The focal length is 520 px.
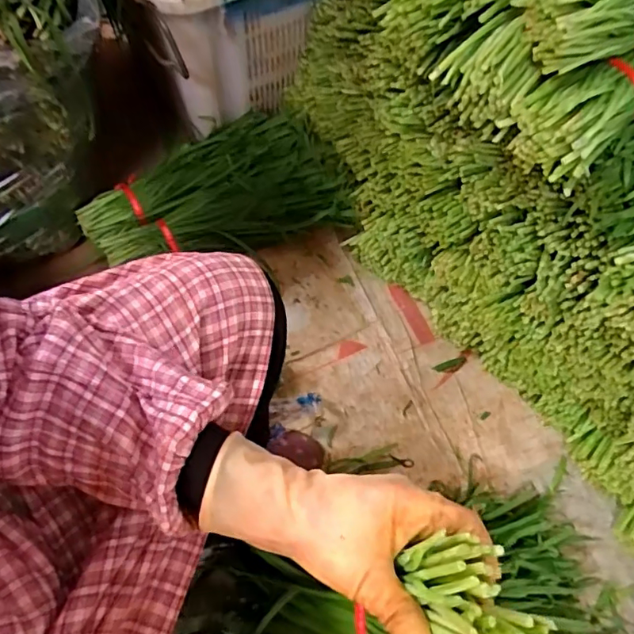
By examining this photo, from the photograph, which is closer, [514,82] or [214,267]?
[214,267]

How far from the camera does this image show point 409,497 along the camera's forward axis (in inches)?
12.30

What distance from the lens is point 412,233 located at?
81.7 centimetres

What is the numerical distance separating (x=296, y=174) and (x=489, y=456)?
1.914ft

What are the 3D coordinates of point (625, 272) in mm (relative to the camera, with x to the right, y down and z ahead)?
(344, -50, 575)

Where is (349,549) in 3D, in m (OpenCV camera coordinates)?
(0.019, 0.135, 0.299)

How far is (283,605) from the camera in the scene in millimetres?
410

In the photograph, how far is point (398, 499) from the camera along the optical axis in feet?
1.022

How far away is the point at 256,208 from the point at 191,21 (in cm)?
29.3

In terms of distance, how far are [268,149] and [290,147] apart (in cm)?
4.2

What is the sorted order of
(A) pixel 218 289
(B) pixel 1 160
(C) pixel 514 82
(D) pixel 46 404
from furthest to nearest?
(B) pixel 1 160 → (C) pixel 514 82 → (A) pixel 218 289 → (D) pixel 46 404

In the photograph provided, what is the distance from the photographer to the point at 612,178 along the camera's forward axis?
0.576m

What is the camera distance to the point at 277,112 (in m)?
0.951

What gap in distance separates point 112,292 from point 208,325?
0.255 ft

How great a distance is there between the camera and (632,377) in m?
0.660

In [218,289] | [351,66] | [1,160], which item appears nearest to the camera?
[218,289]

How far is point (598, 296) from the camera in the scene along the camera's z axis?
0.617 metres

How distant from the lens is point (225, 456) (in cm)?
32.7

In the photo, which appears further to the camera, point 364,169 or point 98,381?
point 364,169

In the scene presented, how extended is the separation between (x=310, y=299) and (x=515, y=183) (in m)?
0.380

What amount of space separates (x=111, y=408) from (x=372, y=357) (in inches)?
23.30

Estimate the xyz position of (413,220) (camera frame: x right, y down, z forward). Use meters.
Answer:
(0.151, -0.151, 0.807)

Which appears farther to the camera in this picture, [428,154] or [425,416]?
[425,416]
